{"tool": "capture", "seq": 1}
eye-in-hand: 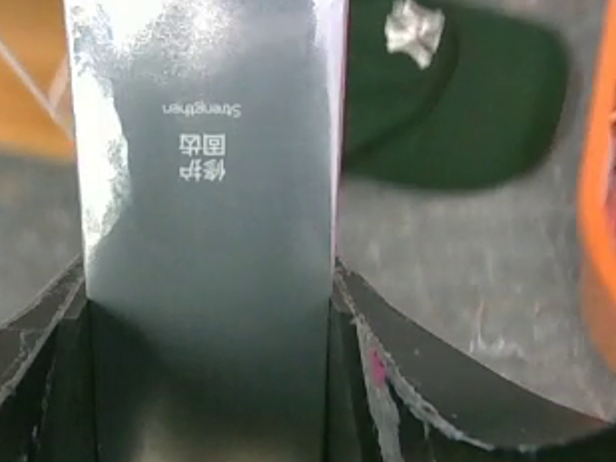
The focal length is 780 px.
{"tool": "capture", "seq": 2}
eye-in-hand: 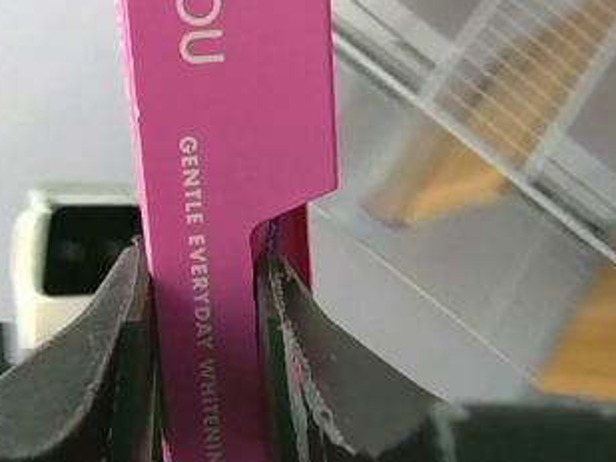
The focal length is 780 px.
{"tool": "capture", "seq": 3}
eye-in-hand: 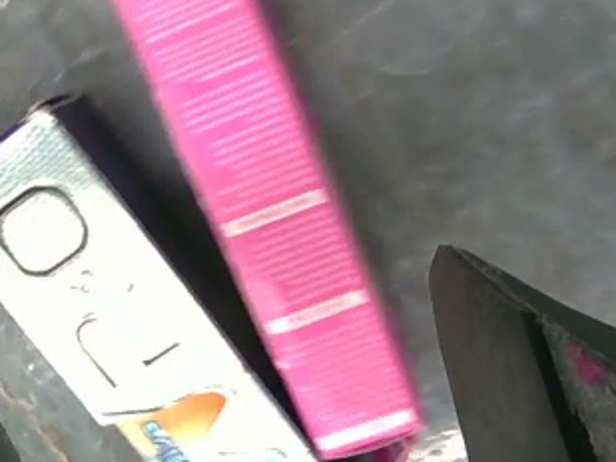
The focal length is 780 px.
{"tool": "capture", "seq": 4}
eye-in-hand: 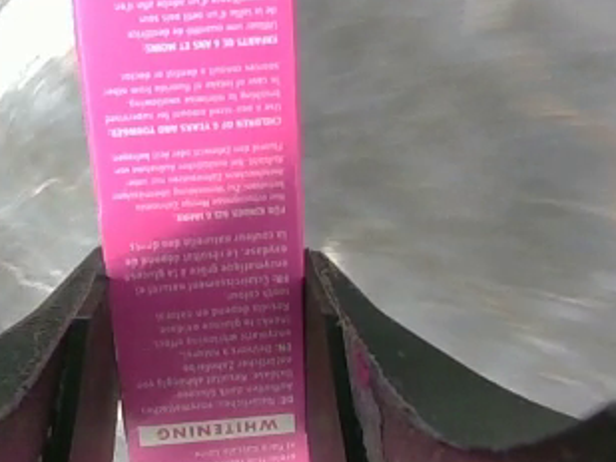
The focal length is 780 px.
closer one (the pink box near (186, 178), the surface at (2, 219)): The pink box near (186, 178)
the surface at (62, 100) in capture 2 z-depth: 789 millimetres
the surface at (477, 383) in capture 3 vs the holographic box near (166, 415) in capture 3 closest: The surface at (477, 383) in capture 3
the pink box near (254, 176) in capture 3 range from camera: 205 millimetres
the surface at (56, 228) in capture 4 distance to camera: 247 millimetres
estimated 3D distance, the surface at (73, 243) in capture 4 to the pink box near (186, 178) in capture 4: 137 millimetres
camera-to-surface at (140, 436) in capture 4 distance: 140 millimetres
